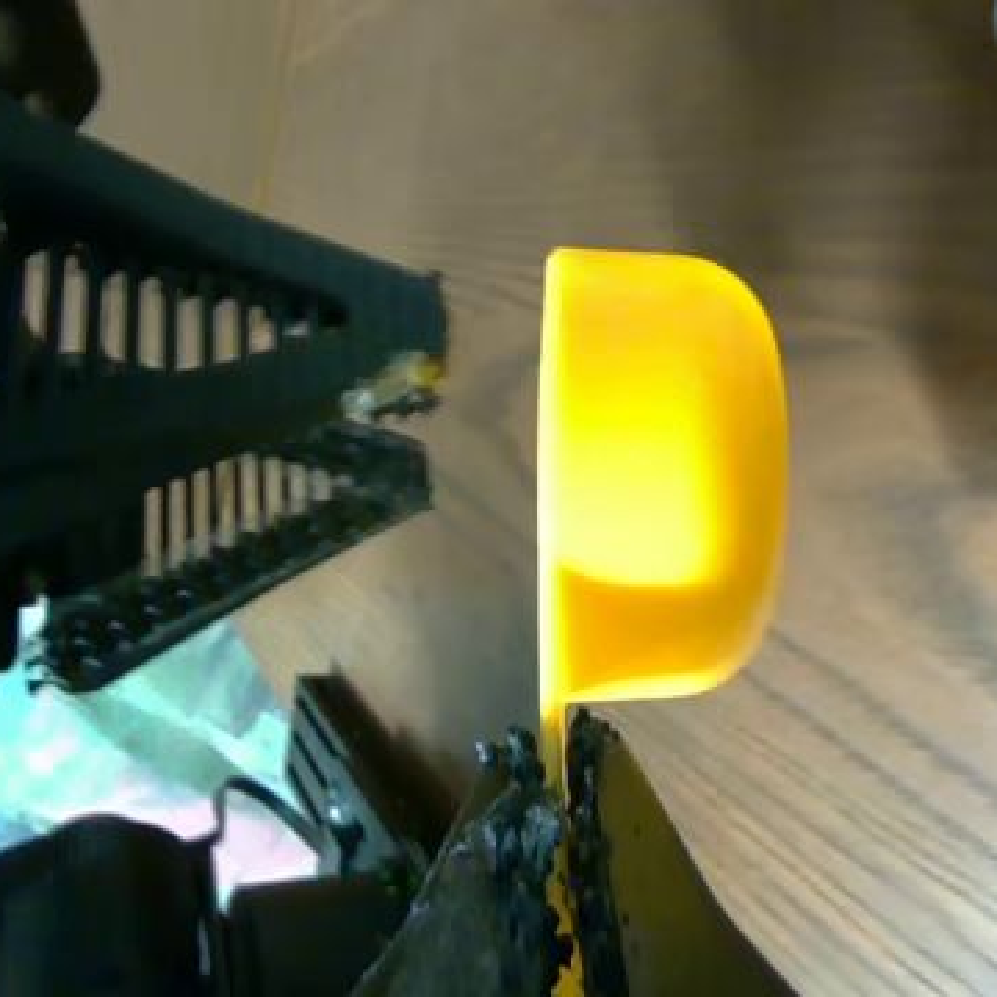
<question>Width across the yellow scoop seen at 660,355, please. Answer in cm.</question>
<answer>2.8 centimetres</answer>
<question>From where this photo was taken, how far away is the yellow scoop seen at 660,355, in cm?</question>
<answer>10.1 centimetres</answer>
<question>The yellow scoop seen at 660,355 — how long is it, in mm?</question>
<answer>52 millimetres</answer>
